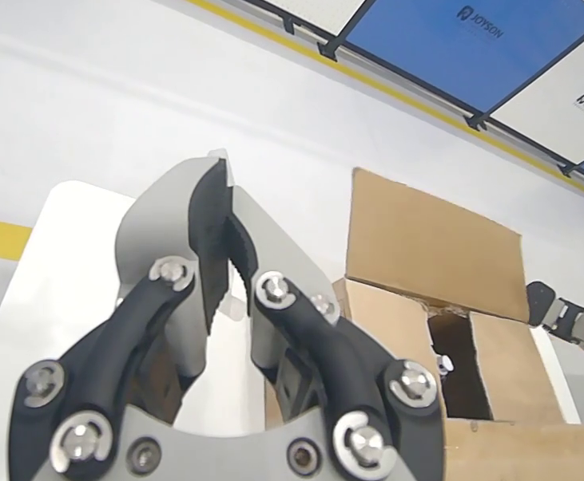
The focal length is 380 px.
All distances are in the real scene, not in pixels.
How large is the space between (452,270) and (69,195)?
463 millimetres

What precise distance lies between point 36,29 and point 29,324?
55.51 inches

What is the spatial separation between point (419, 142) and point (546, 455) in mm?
2218

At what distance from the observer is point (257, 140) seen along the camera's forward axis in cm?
159.4

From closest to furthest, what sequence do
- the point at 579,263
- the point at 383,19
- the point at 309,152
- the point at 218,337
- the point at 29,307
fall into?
the point at 29,307 → the point at 218,337 → the point at 309,152 → the point at 383,19 → the point at 579,263

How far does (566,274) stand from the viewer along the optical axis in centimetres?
259.7

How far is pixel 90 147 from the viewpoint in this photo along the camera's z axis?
3.692 feet

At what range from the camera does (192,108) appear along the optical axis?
4.816ft

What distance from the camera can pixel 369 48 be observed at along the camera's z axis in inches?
94.34

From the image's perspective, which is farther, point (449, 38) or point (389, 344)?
point (449, 38)

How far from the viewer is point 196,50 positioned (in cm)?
165.8

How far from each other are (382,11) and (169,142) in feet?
5.393

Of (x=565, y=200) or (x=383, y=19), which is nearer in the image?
(x=383, y=19)

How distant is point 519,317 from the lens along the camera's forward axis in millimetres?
537

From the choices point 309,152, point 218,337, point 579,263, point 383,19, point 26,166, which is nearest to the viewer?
point 218,337

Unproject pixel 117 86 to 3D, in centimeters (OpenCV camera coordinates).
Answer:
(-65.2, -58.0, 129.7)

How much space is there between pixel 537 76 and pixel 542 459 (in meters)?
3.074

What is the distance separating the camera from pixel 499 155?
3038 mm

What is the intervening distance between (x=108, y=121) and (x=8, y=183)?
41.0 centimetres

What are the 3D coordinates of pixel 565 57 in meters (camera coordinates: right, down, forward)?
(1.824, -1.214, 2.626)

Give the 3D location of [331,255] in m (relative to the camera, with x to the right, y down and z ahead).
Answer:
(0.148, 0.054, 1.513)

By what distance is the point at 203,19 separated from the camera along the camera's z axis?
1.812 m

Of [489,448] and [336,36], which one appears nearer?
[489,448]
